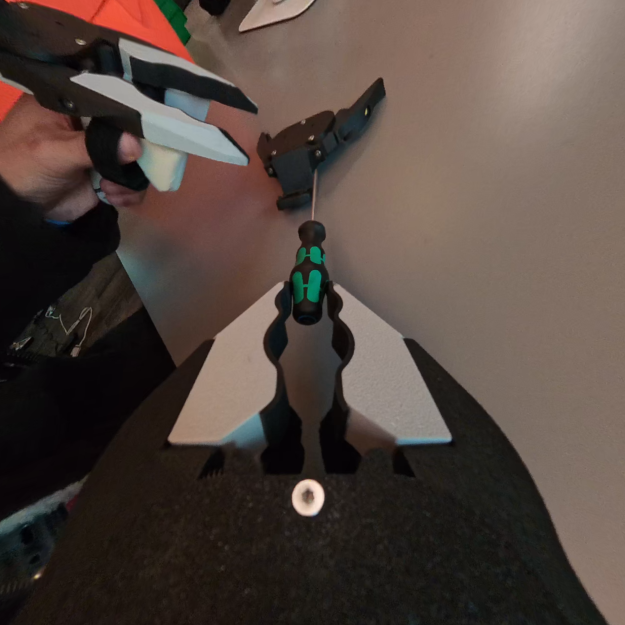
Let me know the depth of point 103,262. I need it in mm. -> From the lens, point 103,262 is about 2383 mm away.
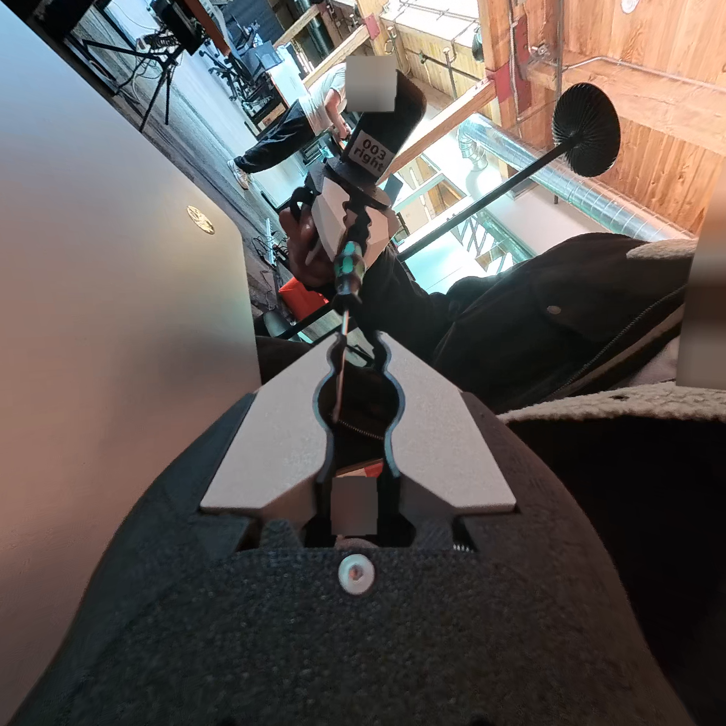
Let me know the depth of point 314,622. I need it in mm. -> From the lens, point 314,622 is about 45 mm away.
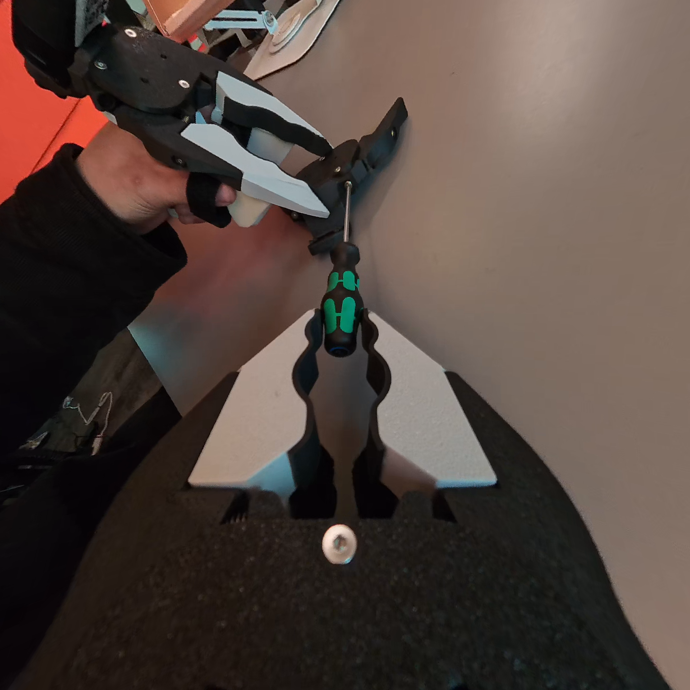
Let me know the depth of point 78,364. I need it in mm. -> From the lens, point 78,364 is about 273 mm away.
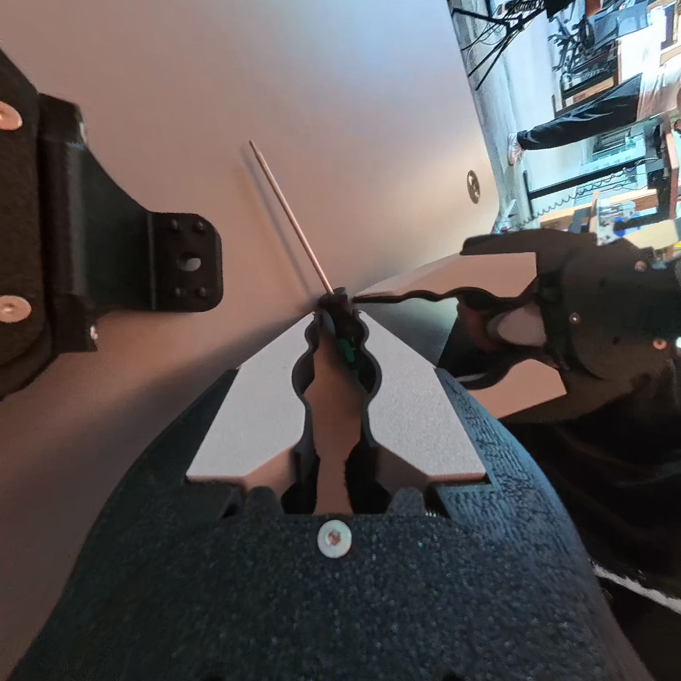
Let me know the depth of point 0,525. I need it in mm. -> From the lens, point 0,525 is about 79 mm away.
